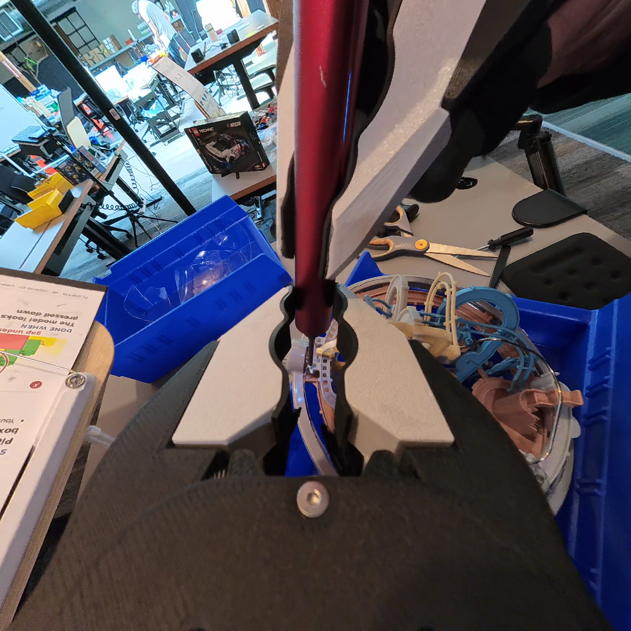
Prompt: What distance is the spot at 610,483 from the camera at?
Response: Roughly 0.15 meters.

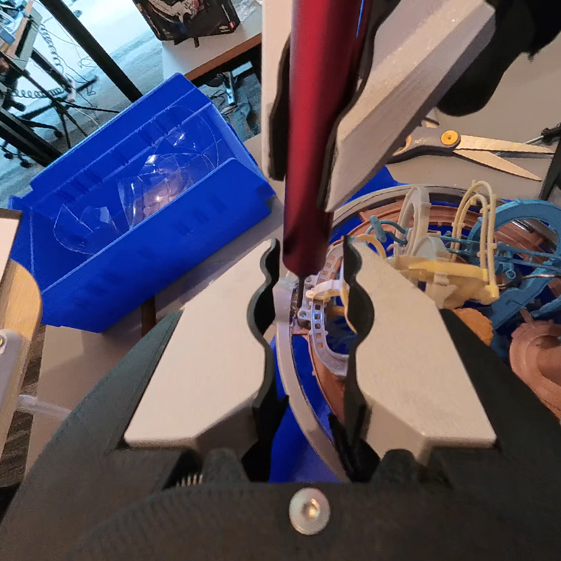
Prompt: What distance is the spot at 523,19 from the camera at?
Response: Roughly 0.08 meters.

